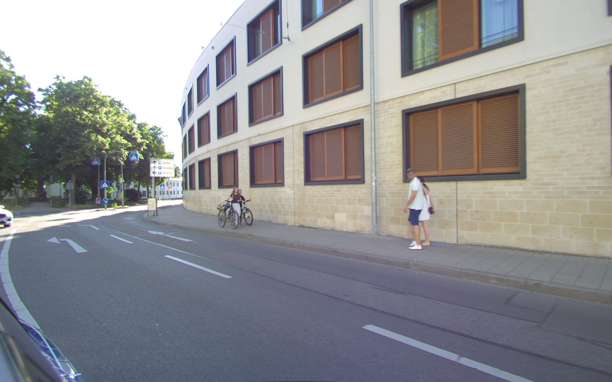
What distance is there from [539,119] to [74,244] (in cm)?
1364

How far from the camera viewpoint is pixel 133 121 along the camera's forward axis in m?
51.6

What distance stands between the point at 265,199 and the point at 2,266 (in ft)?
30.9

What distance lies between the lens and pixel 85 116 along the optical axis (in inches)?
1515

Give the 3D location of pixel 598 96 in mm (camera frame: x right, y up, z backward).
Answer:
(5731, 1751, -6134)

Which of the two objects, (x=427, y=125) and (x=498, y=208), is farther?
(x=427, y=125)

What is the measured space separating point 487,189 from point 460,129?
5.49ft

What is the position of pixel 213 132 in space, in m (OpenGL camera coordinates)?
(-5.61, 3.59, -20.36)

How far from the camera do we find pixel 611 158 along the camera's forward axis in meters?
6.03

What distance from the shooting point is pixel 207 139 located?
22173 mm

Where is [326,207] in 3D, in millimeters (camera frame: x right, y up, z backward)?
(933, -622, -11665)

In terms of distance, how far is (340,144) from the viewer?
37.2ft

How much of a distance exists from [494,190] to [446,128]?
1.99 meters

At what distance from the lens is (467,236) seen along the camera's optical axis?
799 cm

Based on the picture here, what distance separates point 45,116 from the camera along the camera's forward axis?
38.6 metres

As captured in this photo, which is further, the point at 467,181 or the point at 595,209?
the point at 467,181

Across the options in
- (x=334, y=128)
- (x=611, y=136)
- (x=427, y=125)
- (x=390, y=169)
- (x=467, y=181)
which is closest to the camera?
(x=611, y=136)

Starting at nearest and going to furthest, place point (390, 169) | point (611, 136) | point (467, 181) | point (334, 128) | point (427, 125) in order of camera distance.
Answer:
point (611, 136) → point (467, 181) → point (427, 125) → point (390, 169) → point (334, 128)

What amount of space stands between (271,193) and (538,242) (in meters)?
10.0

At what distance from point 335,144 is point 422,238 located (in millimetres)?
5152

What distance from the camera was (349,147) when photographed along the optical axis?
11.1 m

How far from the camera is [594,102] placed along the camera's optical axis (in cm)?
617
